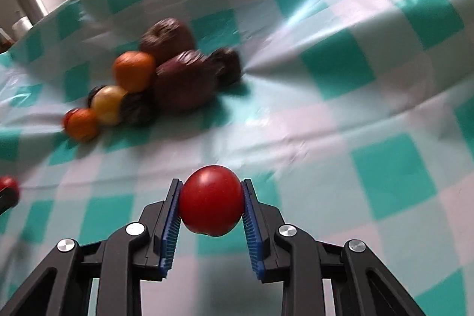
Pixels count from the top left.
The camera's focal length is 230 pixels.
width (the cherry tomato @ [211, 198]): 3.0 centimetres
camera-to-teal-and-white checked plastic cloth distance: 15.6 centimetres
the cherry tomato @ [211, 198] to the teal-and-white checked plastic cloth @ [365, 120] straight line: 14.1 centimetres
